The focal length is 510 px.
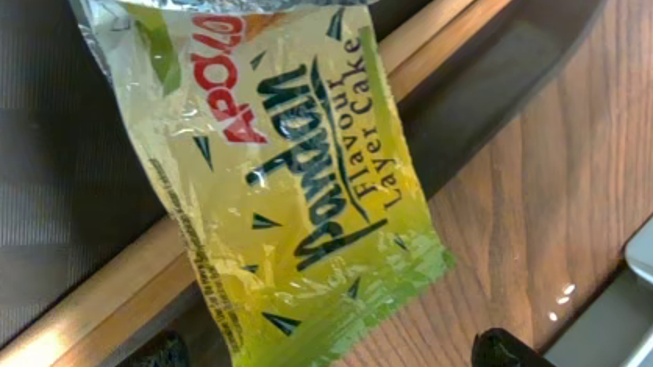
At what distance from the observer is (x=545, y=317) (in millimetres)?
230

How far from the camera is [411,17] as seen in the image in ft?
0.369

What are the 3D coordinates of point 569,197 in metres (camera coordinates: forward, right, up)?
(0.199, 0.096, -0.006)

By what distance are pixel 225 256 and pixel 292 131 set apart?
26 millimetres

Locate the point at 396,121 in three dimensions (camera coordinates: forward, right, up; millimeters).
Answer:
(109, 15, 13)

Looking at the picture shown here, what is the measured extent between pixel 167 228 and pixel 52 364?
3.4 centimetres

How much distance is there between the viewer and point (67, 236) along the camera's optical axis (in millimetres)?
95

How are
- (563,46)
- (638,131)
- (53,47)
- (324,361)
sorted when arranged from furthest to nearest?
(638,131)
(563,46)
(324,361)
(53,47)

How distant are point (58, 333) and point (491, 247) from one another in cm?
13.8

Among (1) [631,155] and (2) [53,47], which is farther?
(1) [631,155]

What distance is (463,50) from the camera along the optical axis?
0.127m

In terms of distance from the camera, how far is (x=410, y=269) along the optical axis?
0.386 feet

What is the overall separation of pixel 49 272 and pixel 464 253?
12.6cm

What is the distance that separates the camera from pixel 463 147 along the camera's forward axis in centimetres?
12.9

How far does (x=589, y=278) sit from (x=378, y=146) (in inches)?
7.14

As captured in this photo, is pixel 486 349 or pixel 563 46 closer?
pixel 486 349

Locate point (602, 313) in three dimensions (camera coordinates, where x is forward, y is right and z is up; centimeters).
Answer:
(24.4, 13.4, -6.3)

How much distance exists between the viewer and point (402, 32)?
11.1cm

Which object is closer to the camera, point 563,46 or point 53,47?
point 53,47

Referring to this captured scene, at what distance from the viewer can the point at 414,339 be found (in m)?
0.177

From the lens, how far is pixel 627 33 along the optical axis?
0.176 m

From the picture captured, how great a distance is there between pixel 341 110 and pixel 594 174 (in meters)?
0.147

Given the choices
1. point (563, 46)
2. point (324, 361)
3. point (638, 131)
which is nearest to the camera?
point (324, 361)
